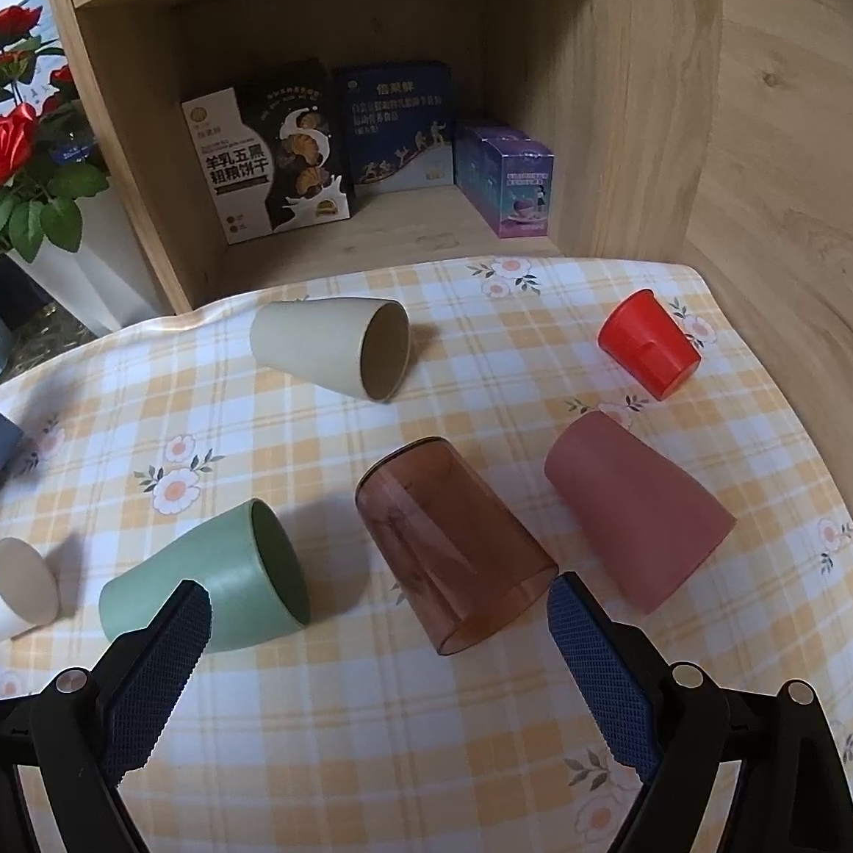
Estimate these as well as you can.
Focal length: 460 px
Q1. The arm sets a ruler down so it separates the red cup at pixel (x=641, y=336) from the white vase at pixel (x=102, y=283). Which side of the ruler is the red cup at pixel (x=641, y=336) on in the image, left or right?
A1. right

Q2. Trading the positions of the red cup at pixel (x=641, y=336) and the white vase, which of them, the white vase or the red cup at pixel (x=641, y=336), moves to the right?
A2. the white vase

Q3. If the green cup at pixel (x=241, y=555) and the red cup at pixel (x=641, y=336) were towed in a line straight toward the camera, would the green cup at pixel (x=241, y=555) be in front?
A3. yes

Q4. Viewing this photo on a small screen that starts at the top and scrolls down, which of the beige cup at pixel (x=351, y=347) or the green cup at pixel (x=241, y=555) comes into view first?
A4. the beige cup

